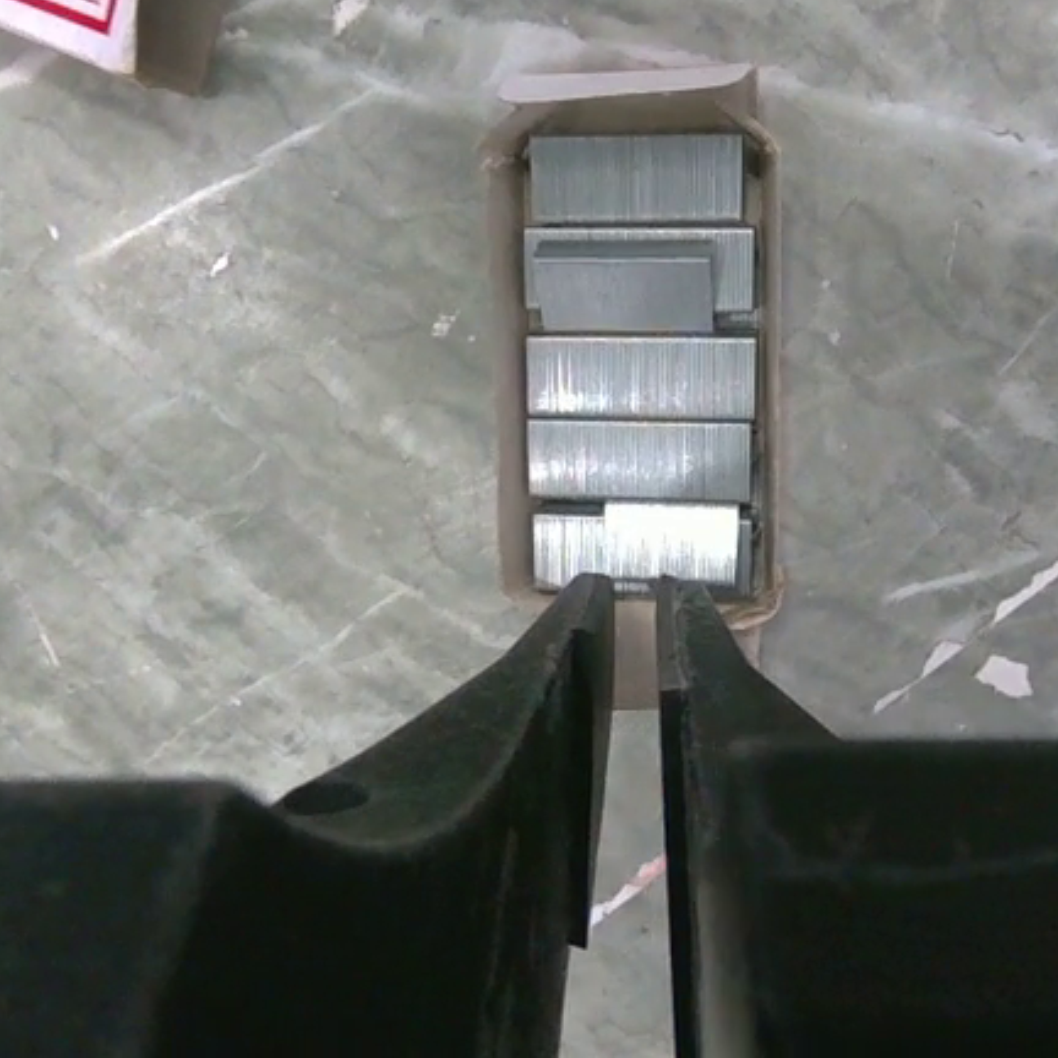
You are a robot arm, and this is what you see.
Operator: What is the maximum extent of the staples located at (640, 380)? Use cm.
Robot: About 3.4 centimeters.
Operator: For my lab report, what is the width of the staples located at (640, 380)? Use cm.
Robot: Around 1.2 centimeters, I'd say.
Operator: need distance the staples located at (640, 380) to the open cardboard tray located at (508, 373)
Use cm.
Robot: I'd say 2.4 centimeters.
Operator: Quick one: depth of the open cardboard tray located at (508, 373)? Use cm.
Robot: 16.8 centimeters from the camera.
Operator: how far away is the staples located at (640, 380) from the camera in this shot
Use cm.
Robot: That's 15.8 centimeters.
